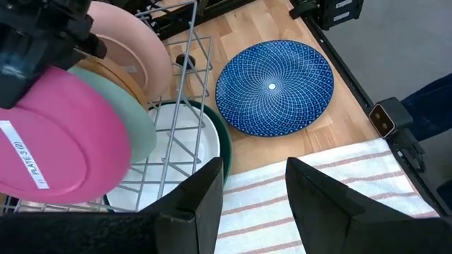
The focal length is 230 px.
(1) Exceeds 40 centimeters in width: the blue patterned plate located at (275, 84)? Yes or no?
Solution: no
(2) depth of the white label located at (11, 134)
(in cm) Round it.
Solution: About 21 centimeters from the camera.
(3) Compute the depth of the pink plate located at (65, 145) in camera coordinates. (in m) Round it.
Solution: 0.21 meters.
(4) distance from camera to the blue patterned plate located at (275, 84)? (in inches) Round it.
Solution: Around 17 inches.
